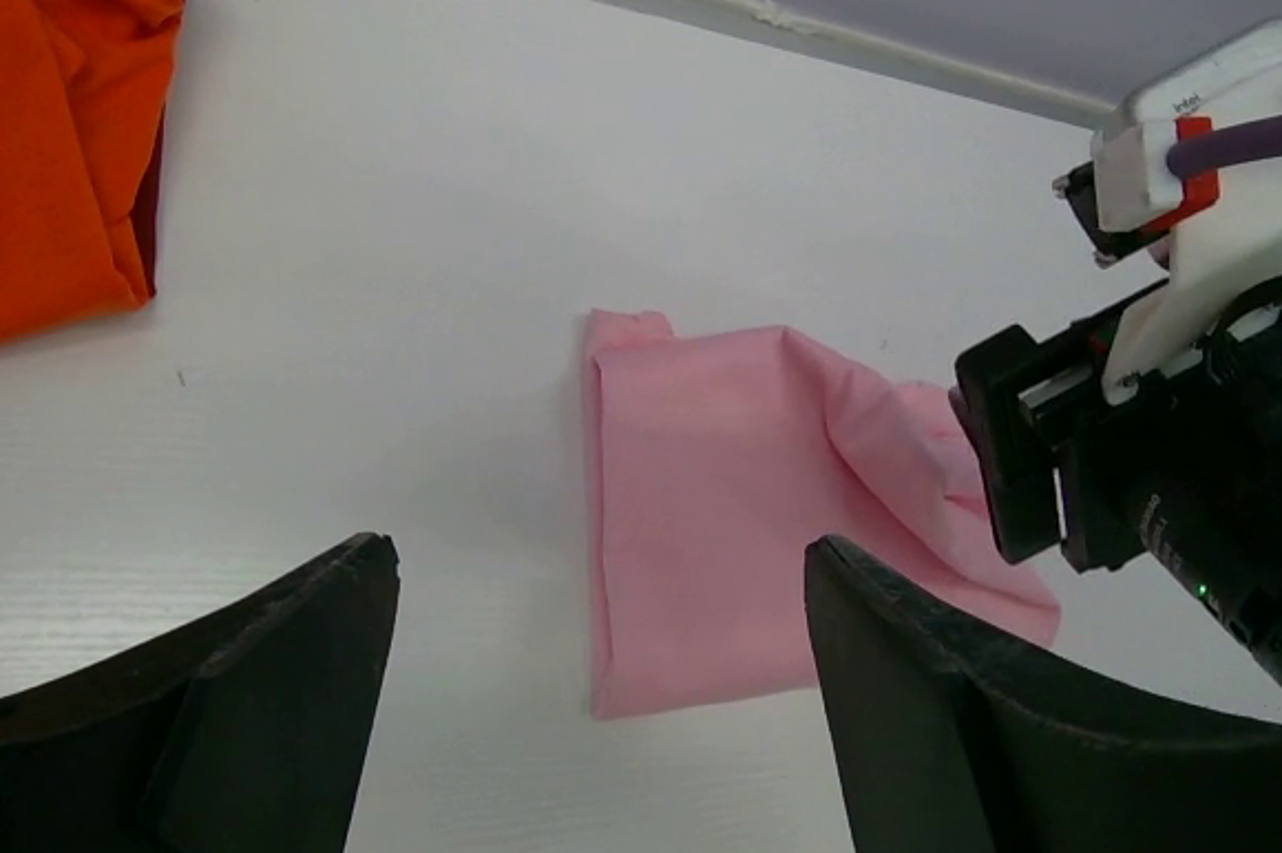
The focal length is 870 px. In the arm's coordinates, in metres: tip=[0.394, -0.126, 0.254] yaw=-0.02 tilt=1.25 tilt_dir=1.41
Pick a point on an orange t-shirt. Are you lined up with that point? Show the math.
Orange t-shirt: at (23, 107)
Where the gripper would land if lowered vertically: (407, 666)
Gap right in the picture ≈ -0.160 m
Gap up in the picture ≈ 0.187 m
Picture right, in the arm's axes = (cos(yaw), sin(yaw)) = (cos(-0.02), sin(-0.02)) = (1.000, -0.020)
Picture up, in the arm's axes = (-sin(yaw), cos(yaw)) = (0.020, 1.000)
Move = gap right × picture right + gap up × picture up = -0.160 × (1.000, -0.020) + 0.187 × (0.020, 1.000) = (-0.156, 0.190) m
Goal = tip + move = (0.394, -0.126) + (-0.156, 0.190) = (0.238, 0.064) m
Distance to move = √((-0.156)² + 0.190²) = 0.246 m
Lined up (within 0.02 m)? 0.246 ≥ 0.02, so no
